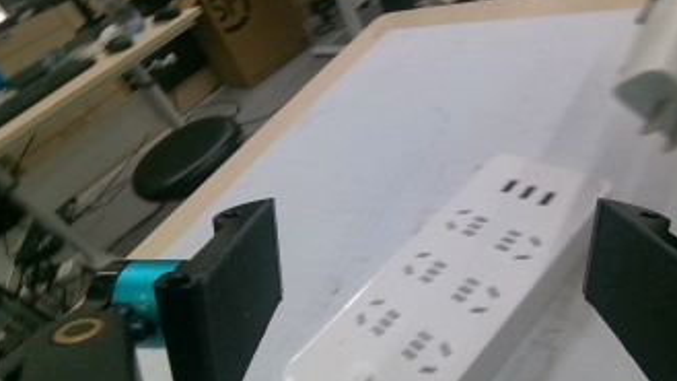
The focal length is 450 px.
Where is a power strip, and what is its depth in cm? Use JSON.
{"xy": [392, 373], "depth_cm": 23.0}
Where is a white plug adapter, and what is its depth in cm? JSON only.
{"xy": [667, 89], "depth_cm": 17.4}
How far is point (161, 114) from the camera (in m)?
1.731
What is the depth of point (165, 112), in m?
1.720
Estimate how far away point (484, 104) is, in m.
0.435
